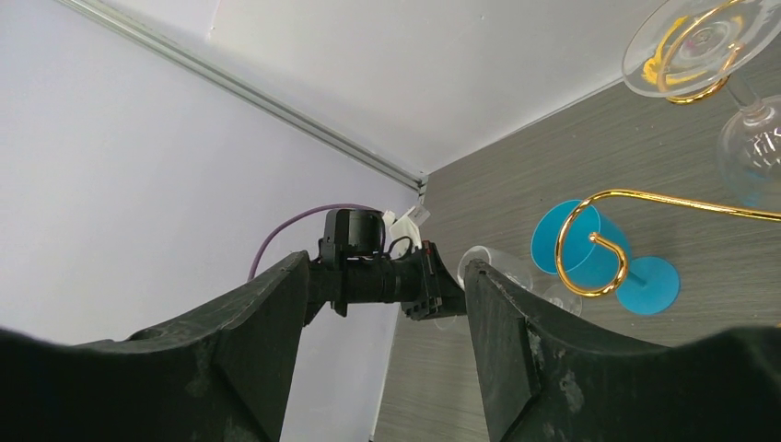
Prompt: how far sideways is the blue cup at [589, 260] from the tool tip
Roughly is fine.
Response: right: 8 inches

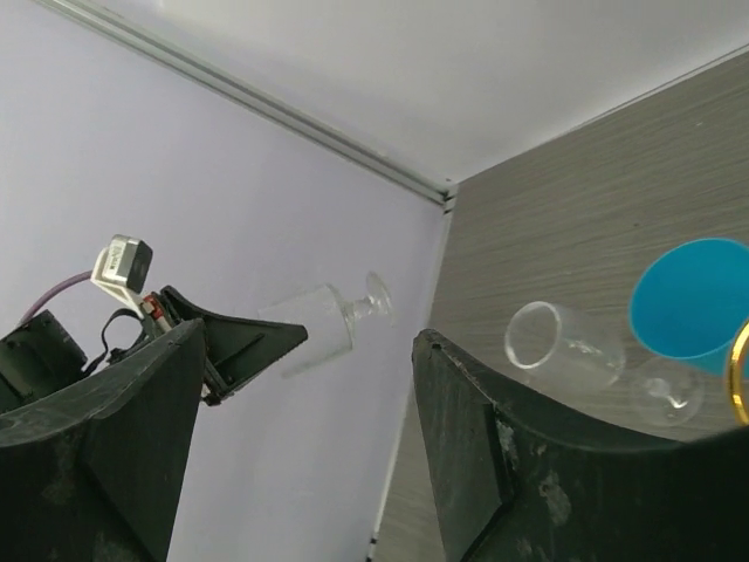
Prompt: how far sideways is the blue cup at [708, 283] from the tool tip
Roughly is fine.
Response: right: 11 inches

